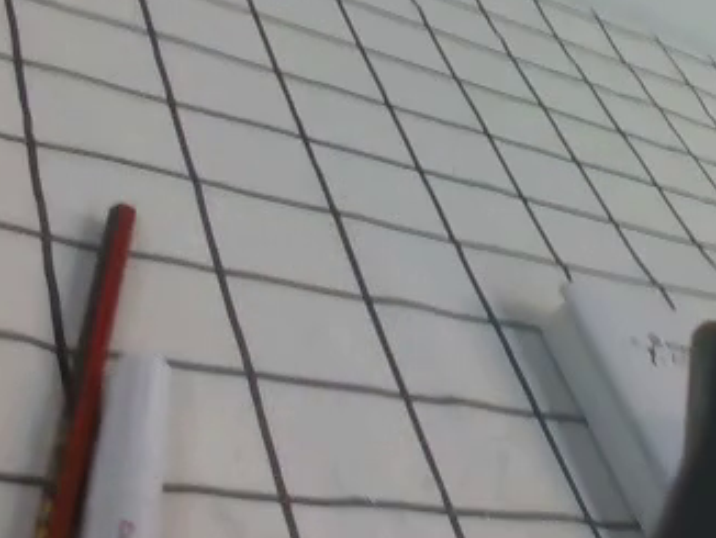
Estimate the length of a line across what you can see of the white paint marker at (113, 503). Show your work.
Physical span ≈ 1.4 cm
Endpoints: (86, 499), (158, 510)
Span in pixels = √((158 - 86)² + (510 - 499)²) = 73 px
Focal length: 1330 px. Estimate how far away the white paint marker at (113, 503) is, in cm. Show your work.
Depth = focal length × physical span / span in pixels = 1330 × 1.4 / 73 = 25.5 cm
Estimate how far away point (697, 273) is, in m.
0.528
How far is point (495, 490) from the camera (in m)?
0.347
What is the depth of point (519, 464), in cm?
36.1
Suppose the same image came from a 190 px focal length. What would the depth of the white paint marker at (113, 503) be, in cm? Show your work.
Depth = focal length × physical span / span in pixels = 190 × 1.4 / 73 = 3.6 cm
